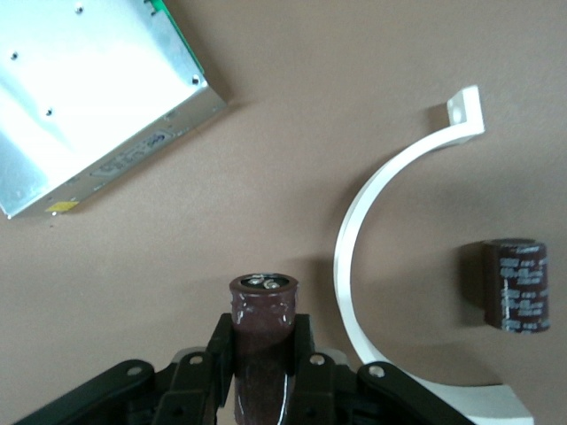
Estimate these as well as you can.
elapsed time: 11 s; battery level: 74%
What's the distance to the brown capacitor seen at (262, 333) from the camera position? Use a full sentence. Answer: The camera is separated from the brown capacitor seen at (262, 333) by 0.140 m.
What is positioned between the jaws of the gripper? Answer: A dark brown cylindrical component
Who's closer to the camera, pixel (377, 266) or pixel (118, 104)? Use a full sentence. Answer: In this photo, of pixel (377, 266) and pixel (118, 104), the one closer to the camera is pixel (118, 104).
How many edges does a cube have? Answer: Twelve edges
In this picture, how far from the camera is pixel (120, 63)? Use a full sentence. Answer: The distance from the camera to pixel (120, 63) is 0.172 m.
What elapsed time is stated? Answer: The stated elapsed time is 11 s.
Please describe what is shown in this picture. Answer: A black gripper holds a dark brown cylindrical component above a tan surface on which a silver metal box, a white curved bracket and another dark cylinder rest.
